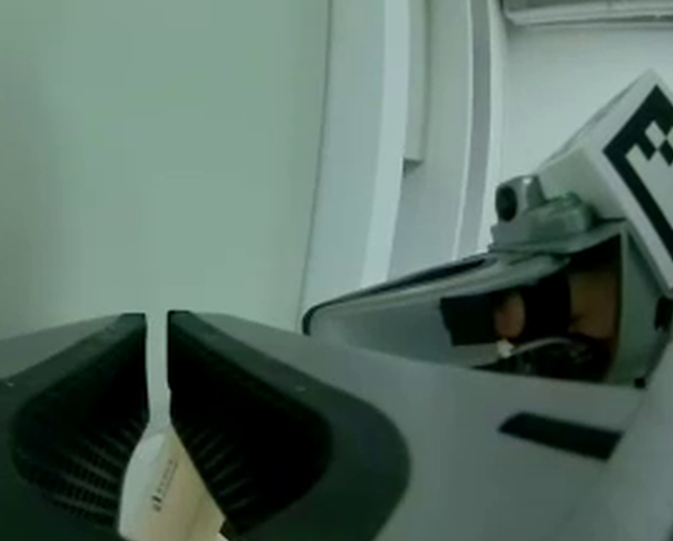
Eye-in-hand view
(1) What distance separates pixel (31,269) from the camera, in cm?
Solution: 41.5 centimetres
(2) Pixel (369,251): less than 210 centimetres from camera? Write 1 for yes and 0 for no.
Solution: 1
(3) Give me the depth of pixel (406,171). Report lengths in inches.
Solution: 74.5 inches
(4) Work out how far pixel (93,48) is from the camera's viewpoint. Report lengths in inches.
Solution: 15.2 inches
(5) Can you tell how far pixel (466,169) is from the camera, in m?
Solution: 1.830 metres
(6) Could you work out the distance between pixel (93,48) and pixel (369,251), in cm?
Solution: 81.4 centimetres
